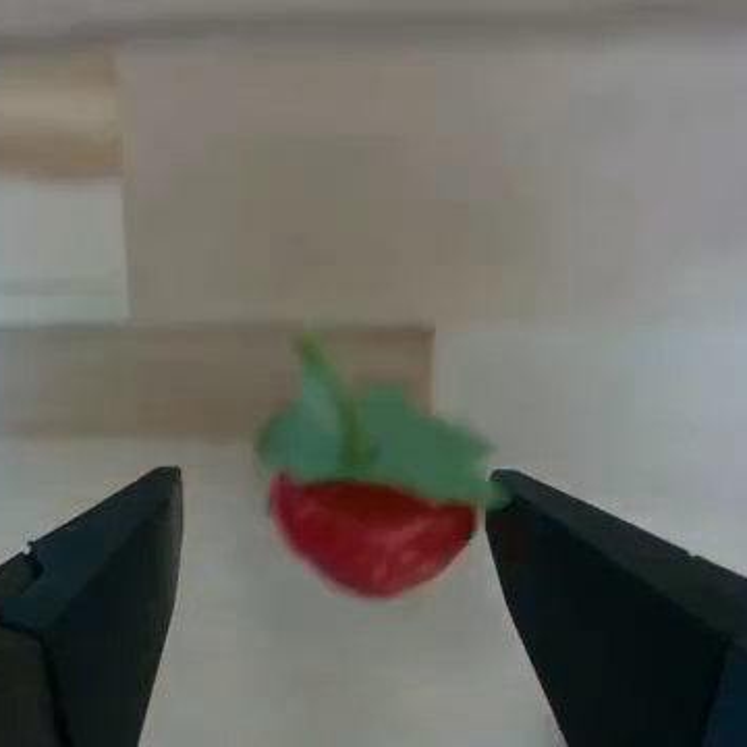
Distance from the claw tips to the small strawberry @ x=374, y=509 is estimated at 0.5 inches.
